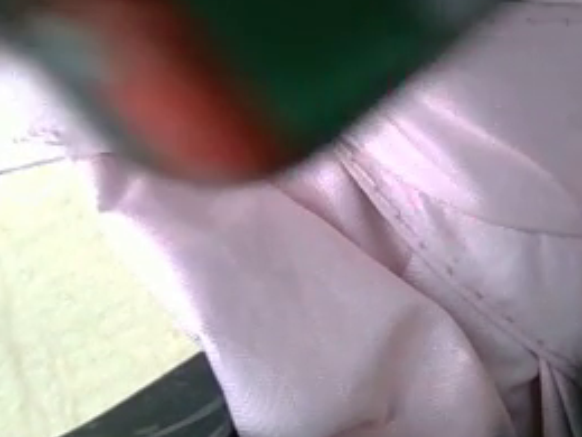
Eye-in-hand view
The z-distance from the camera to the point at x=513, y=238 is 11.1 cm.
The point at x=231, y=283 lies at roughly 10.5 cm from the camera.
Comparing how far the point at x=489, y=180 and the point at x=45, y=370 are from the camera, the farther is the point at x=45, y=370.
